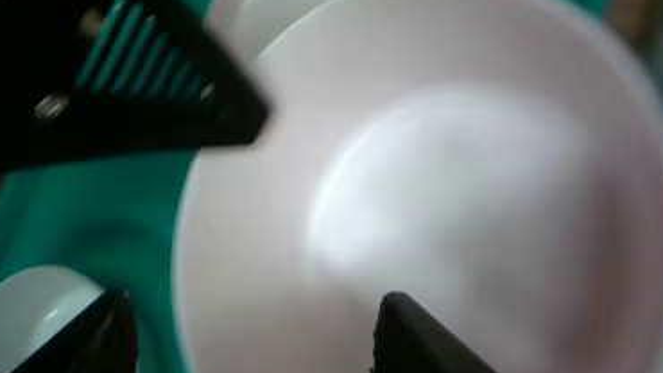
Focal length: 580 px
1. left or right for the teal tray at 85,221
left
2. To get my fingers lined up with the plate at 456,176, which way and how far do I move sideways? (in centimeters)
right 5.7 cm
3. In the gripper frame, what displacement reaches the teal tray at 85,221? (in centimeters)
left 11.0 cm / down 15.1 cm / forward 23.9 cm
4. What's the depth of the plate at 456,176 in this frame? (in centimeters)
16.5 cm
